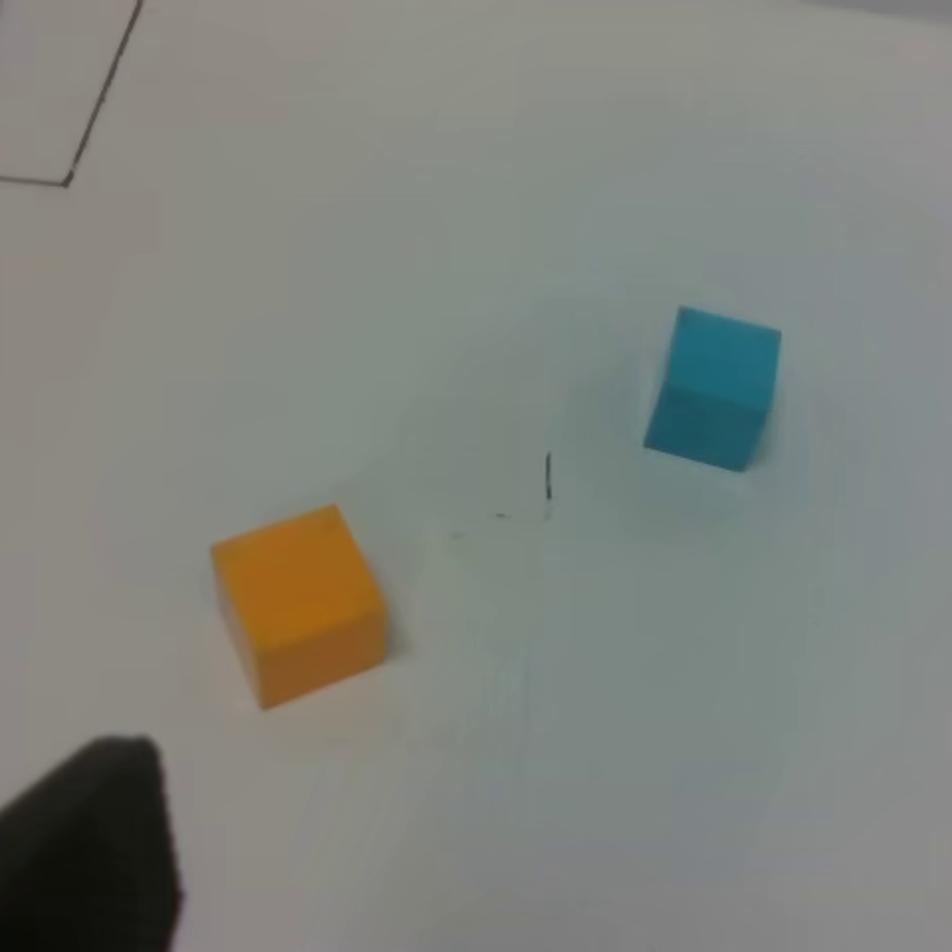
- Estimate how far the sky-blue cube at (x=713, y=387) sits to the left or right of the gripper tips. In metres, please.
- Lining my fingers up with the sky-blue cube at (x=713, y=387) takes a sideways move of 0.060 metres right.
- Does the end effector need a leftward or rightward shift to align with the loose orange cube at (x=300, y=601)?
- In this image, the loose orange cube at (x=300, y=601) sits on the gripper's left.
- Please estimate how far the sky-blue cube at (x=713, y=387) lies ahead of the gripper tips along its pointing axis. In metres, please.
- Only counting the approach direction, the sky-blue cube at (x=713, y=387) is forward of the fingertip plane by 0.315 metres.
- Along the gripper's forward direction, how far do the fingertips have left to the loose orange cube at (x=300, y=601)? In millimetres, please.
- Projected onto the approach axis, the distance from the fingertips to the loose orange cube at (x=300, y=601) comes to 218 millimetres.
